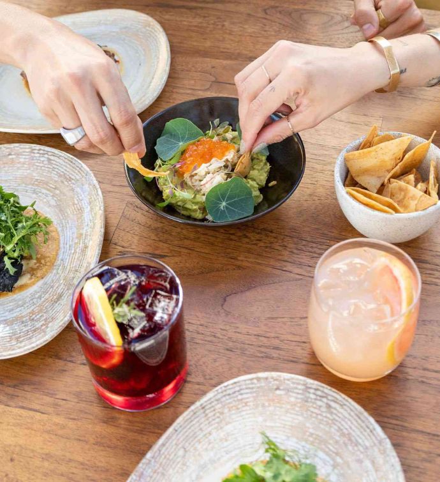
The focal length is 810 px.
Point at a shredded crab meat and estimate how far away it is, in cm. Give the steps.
Pixel: (212, 173)
Endpoints: (190, 186), (237, 156)
Apparent size = √((237 - 190)² + (186 - 156)²) = 56 px
Physical size ≈ 5.6 cm
Depth = focal length × physical size / apparent size = 810 × 5.6 / 56 = 81.0 cm
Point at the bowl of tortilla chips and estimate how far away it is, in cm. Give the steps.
Pixel: (389, 184)
Endpoints: (372, 127), (407, 239)
Apparent size = √((407 - 372)² + (239 - 127)²) = 117 px
Physical size ≈ 11.0 cm
Depth = focal length × physical size / apparent size = 810 × 11.0 / 117 = 76.2 cm
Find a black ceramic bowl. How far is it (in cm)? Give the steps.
Pixel: (201, 117)
Endpoints: (125, 166), (303, 168)
Apparent size = √((303 - 125)² + (168 - 166)²) = 178 px
Physical size ≈ 18.5 cm
Depth = focal length × physical size / apparent size = 810 × 18.5 / 178 = 84.2 cm
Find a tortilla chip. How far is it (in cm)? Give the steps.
Pixel: (376, 162)
Endpoints: (353, 177), (411, 138)
Apparent size = √((411 - 353)² + (177 - 138)²) = 70 px
Physical size ≈ 6.5 cm
Depth = focal length × physical size / apparent size = 810 × 6.5 / 70 = 75.2 cm
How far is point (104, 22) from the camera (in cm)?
102.4
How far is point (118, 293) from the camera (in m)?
0.640
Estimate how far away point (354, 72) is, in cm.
81.0
